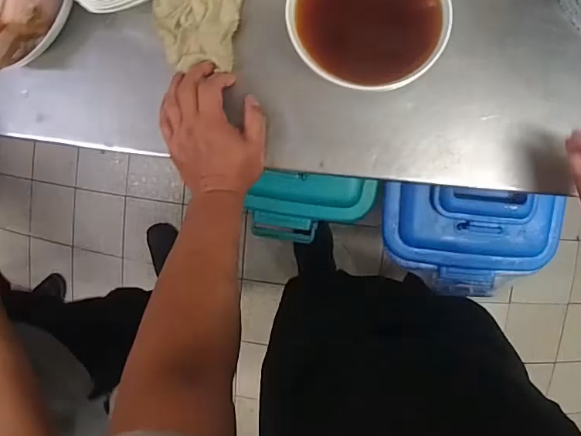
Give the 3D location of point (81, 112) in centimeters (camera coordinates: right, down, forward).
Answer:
(-28.0, -13.0, 58.0)

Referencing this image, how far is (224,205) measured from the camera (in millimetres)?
496

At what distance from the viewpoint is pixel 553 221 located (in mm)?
717

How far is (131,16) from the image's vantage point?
55.0 centimetres

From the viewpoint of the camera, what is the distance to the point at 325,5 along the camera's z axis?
0.439 meters

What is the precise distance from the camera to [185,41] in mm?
526

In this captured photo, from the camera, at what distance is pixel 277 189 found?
813mm

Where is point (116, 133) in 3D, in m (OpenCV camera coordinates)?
(-0.229, -0.103, 0.587)

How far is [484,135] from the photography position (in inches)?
19.60

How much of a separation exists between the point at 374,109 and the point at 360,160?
2.33 inches

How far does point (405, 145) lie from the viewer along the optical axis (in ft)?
1.681

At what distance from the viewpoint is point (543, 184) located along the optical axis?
50.3 centimetres

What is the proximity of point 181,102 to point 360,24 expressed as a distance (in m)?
0.212

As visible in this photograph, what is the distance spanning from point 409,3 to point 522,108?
0.185m

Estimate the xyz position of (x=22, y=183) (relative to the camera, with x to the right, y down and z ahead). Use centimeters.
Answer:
(-97.6, -9.1, 153.3)
